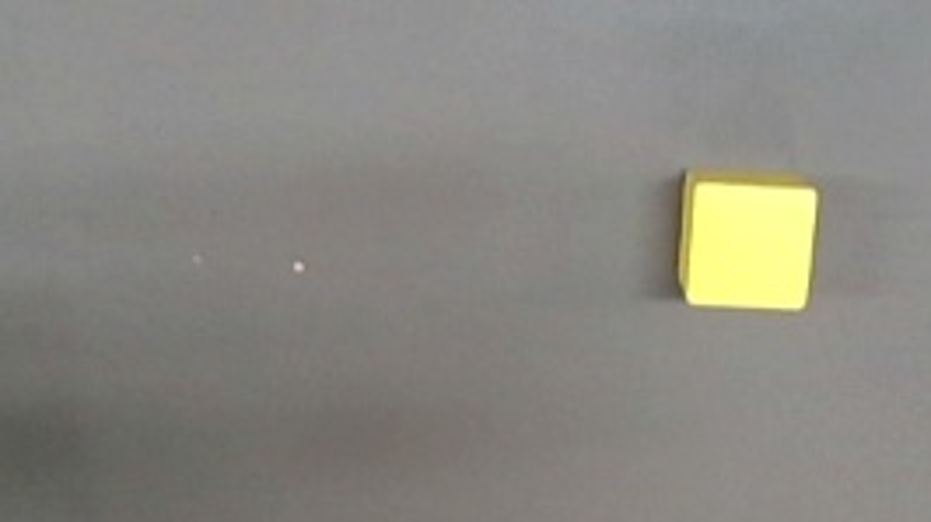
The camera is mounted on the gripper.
> In the real world, how wide is the yellow block seen at (747, 222), in cm? Digits only.
5.3
> How far does the yellow block seen at (747, 222) lie from the point of view of this shot, in cm? Digits only.
54.4
